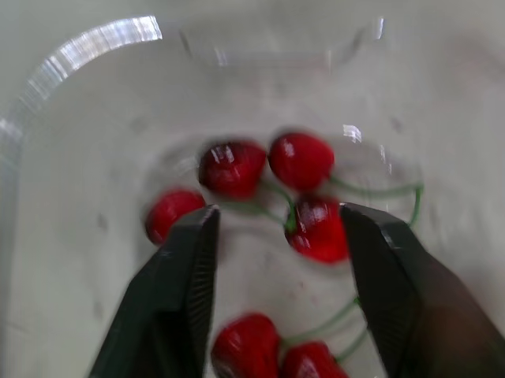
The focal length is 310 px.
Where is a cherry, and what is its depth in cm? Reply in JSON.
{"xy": [301, 159], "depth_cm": 14.1}
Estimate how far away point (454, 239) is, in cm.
14.5
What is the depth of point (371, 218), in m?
0.08
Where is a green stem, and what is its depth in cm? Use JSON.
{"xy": [308, 335], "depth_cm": 14.1}
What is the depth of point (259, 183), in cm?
15.3
